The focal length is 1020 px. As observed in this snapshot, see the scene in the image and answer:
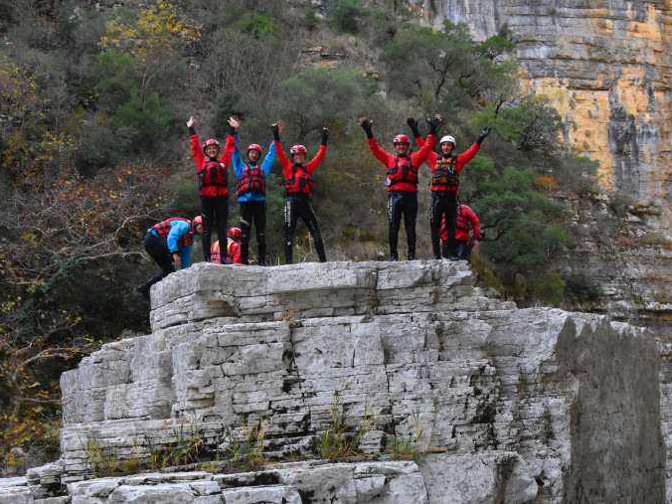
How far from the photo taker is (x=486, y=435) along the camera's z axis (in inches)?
391

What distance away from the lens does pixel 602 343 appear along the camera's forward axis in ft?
37.5

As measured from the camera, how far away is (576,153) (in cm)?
2983

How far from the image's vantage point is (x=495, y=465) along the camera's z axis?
9739 millimetres

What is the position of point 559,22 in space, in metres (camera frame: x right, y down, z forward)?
(7.13, -7.33, 32.40)

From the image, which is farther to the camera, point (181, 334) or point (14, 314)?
point (14, 314)

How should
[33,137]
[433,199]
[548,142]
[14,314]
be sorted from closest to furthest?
[433,199], [14,314], [33,137], [548,142]

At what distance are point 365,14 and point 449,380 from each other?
796 inches

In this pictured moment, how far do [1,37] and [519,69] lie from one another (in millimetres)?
15299

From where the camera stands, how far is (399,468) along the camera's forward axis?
9.30 meters

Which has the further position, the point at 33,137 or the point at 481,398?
the point at 33,137

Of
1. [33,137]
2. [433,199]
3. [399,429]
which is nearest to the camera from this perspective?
[399,429]

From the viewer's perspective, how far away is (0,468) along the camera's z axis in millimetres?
15181

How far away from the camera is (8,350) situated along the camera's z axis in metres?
16.9

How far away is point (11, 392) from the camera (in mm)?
17025

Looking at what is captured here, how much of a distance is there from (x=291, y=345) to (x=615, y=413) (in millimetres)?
4116

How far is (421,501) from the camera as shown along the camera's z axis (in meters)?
9.24

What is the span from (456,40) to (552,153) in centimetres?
411

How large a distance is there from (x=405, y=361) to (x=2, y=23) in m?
20.7

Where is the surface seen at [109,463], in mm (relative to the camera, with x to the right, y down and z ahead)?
(-2041, 1911, 9235)

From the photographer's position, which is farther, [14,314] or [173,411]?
[14,314]

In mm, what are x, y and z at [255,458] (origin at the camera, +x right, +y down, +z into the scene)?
(-734, 1897, 9359)

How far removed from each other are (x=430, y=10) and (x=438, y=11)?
0.33m
